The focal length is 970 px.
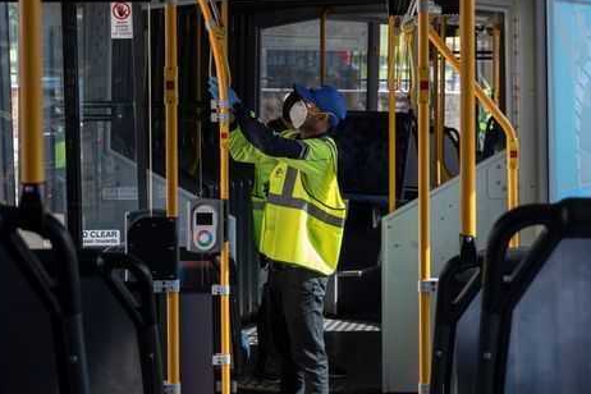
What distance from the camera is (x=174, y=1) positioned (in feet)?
11.1

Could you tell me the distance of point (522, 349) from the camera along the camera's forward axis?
6.35ft

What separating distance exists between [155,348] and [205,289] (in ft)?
7.44

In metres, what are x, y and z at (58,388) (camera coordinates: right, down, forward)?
(-0.45, 0.36, 1.86)

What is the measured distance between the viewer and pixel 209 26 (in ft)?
14.8

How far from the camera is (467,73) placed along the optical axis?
2.77m

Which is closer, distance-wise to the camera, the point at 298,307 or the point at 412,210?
the point at 298,307

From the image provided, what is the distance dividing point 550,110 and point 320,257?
2042 millimetres

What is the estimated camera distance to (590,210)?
1.62 metres

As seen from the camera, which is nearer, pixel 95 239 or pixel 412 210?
pixel 95 239

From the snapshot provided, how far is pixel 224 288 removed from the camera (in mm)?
4602

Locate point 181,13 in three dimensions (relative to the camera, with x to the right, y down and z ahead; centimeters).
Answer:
(-77, -123, 650)

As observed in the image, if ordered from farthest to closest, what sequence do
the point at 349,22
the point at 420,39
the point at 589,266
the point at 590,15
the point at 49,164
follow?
the point at 349,22 → the point at 590,15 → the point at 49,164 → the point at 420,39 → the point at 589,266

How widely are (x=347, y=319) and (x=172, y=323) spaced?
450cm

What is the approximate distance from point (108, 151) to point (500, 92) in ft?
10.0

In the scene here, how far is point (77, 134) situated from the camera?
14.6 feet

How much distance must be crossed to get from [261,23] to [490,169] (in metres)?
2.52

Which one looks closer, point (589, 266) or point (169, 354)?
point (589, 266)

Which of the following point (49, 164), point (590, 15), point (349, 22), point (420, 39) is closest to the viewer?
point (420, 39)

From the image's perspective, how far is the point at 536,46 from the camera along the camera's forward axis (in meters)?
6.01

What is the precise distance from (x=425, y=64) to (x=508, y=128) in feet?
3.82

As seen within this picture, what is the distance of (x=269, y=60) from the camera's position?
25.7 ft

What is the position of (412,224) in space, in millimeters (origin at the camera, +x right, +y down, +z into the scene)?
(703, 165, 5849)
